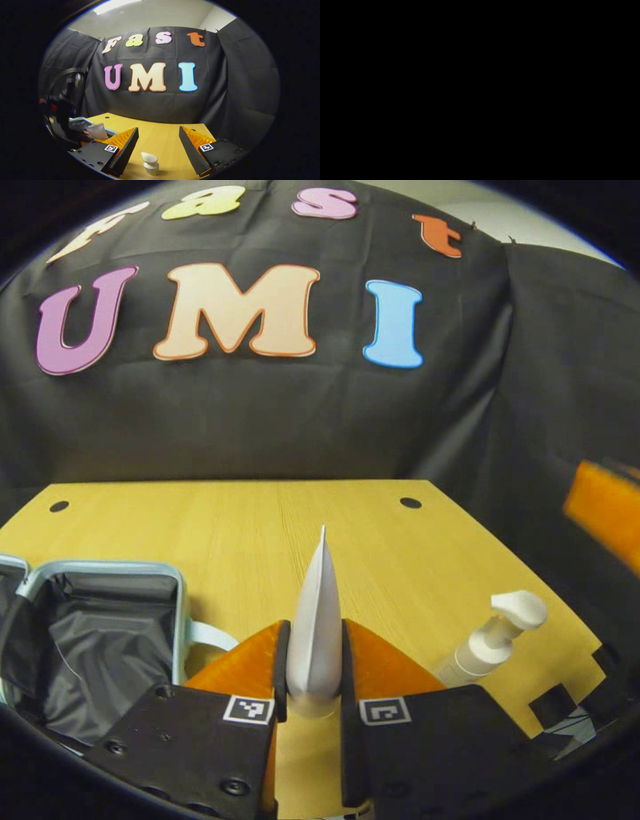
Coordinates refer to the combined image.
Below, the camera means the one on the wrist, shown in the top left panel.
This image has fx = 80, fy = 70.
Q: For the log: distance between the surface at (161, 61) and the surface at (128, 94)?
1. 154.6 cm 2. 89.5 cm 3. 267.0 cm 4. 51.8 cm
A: 4
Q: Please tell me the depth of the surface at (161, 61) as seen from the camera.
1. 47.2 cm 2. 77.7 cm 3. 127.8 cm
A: 2
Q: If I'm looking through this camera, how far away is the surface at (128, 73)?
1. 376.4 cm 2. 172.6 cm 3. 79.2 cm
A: 3
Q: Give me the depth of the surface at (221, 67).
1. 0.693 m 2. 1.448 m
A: 1
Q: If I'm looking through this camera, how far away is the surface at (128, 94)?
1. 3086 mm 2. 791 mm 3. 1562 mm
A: 2
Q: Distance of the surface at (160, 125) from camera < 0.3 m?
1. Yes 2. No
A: 2
